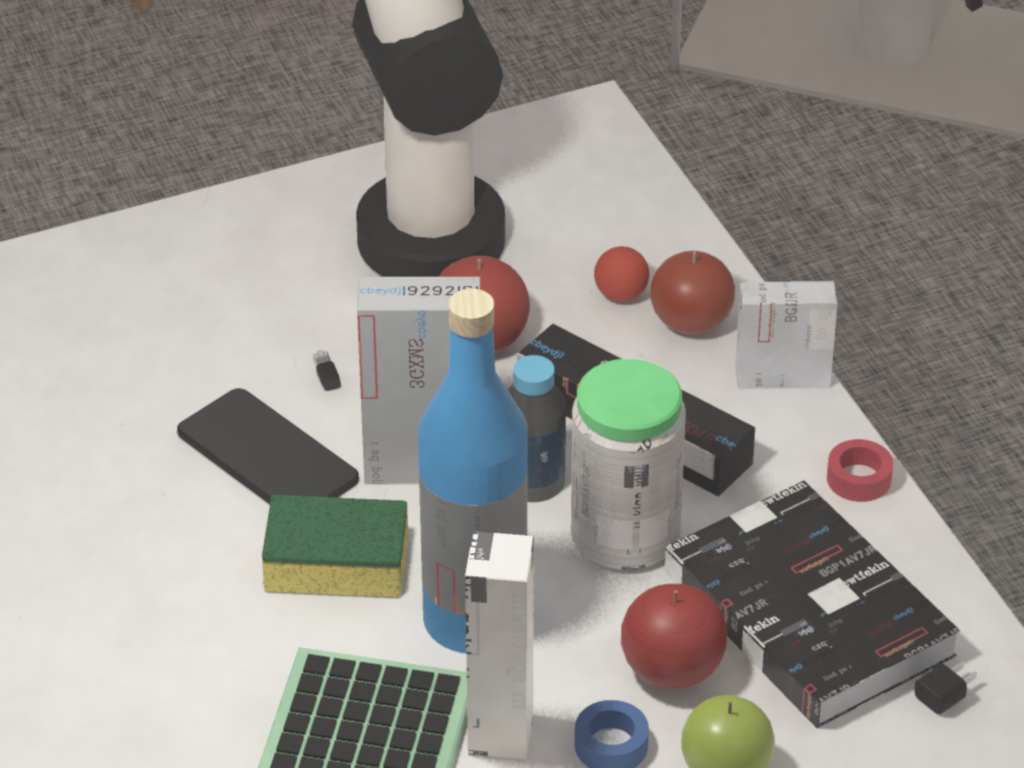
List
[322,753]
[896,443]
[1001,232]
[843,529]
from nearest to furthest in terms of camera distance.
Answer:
[322,753] < [843,529] < [896,443] < [1001,232]

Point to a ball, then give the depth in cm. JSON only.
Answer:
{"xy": [621, 273], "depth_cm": 264.3}

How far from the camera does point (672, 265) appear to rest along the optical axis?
8.583ft

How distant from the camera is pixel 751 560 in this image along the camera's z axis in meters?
2.420

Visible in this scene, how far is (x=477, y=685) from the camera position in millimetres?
2267

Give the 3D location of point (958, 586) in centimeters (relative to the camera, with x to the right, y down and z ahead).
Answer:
(32.8, 14.9, 243.8)

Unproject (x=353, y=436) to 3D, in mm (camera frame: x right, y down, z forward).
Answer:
(-122, 40, 2557)

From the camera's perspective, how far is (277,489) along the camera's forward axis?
8.208ft

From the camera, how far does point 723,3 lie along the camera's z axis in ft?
13.762

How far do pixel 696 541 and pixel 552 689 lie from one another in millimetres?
164

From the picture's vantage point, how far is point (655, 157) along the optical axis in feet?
9.225

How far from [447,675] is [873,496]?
373mm

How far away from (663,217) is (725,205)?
1166 mm

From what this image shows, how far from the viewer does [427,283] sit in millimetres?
2421

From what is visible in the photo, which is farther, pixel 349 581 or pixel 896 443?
pixel 896 443

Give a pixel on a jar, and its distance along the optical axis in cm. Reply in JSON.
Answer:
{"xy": [627, 463], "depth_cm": 237.0}

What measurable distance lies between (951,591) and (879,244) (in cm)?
146.1

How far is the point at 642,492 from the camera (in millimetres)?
2391

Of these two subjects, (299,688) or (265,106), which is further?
(265,106)
